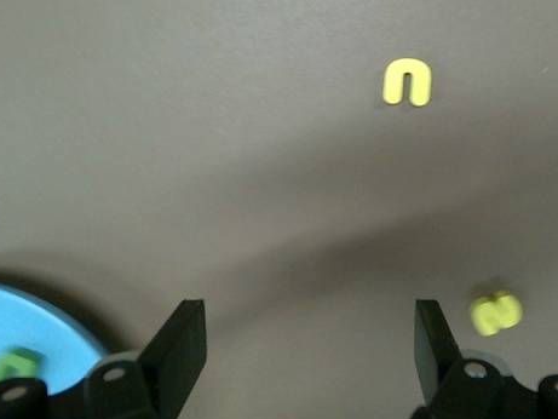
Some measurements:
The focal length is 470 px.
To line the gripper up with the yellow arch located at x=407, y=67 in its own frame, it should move 1.8 inches to the right and 3.7 inches up.
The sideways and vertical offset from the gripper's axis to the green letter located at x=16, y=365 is 6.9 inches to the left and 2.9 inches down.
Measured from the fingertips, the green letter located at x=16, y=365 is 8.3 inches away.
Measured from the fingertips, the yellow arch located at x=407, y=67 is 5.4 inches away.
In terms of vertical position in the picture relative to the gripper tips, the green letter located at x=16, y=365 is further down.
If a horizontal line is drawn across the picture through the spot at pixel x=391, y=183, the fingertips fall below it.
